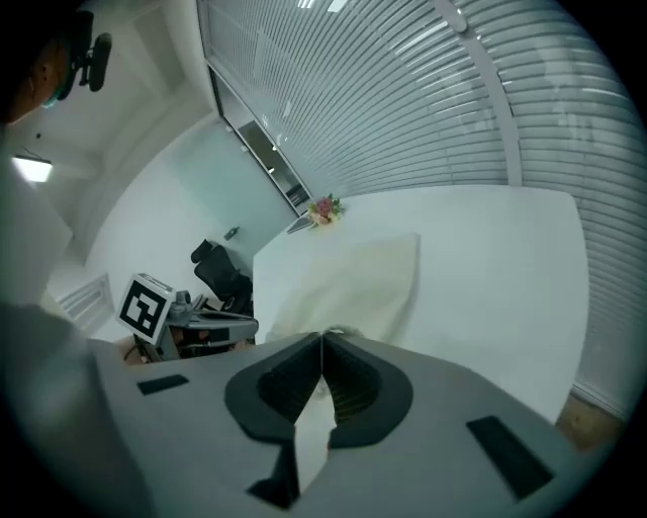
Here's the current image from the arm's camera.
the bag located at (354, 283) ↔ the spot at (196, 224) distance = 84 inches
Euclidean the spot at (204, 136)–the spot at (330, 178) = 78 inches
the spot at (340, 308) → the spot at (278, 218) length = 76 inches
